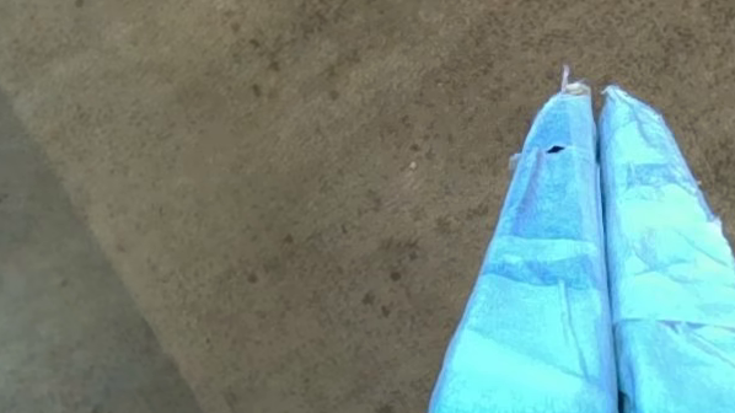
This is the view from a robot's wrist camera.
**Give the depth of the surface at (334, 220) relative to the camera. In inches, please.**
Around 22.5 in.

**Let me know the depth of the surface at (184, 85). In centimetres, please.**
Looks like 57.5 cm.

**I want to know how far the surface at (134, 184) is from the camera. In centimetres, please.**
Around 59.4 cm.

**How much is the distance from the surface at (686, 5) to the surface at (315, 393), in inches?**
It's about 14.8 in.

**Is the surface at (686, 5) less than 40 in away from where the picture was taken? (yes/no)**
Yes.

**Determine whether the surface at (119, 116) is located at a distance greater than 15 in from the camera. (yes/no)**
Yes.

